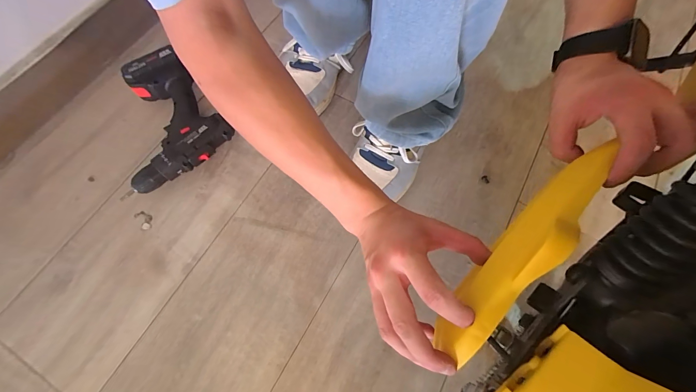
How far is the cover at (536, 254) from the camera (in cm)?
24.2
